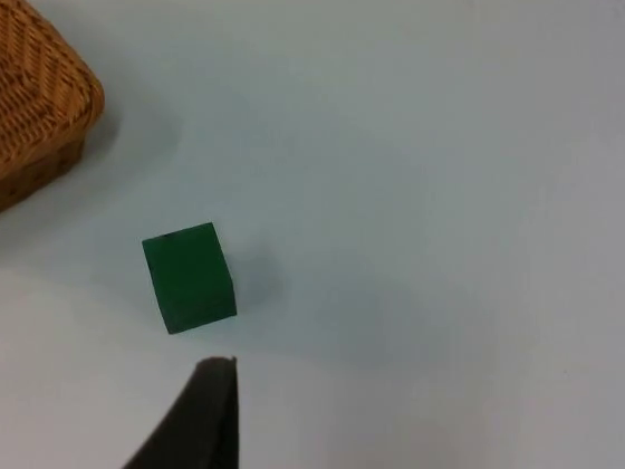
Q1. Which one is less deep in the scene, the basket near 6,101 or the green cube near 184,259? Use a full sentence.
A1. In this photo, of the basket near 6,101 and the green cube near 184,259, the one closer to the camera is the green cube.

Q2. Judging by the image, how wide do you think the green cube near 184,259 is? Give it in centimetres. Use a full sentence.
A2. The green cube near 184,259 has a width of 4.7 centimetres.

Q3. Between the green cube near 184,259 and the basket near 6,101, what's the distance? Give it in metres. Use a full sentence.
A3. From the green cube near 184,259 to the basket near 6,101 it is 0.236 metres.

